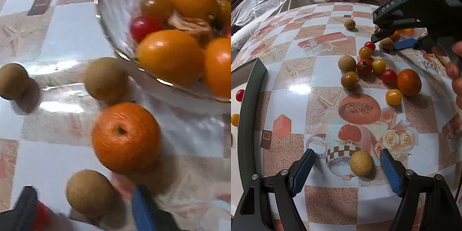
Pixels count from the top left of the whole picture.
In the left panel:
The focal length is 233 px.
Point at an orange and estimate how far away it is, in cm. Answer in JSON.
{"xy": [126, 137], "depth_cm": 10.7}
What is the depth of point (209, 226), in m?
0.11
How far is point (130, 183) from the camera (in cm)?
13.0
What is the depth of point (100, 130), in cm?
11.6
